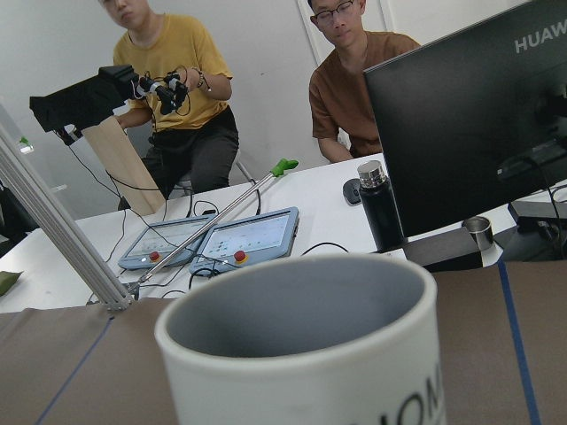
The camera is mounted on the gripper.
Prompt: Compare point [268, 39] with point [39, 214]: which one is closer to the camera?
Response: point [39, 214]

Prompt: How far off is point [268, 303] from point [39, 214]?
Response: about 80.8 centimeters

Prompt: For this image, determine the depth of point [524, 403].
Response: about 47.6 centimeters

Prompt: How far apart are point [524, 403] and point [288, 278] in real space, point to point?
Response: about 46.5 centimeters

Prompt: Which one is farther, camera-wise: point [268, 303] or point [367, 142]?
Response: point [367, 142]

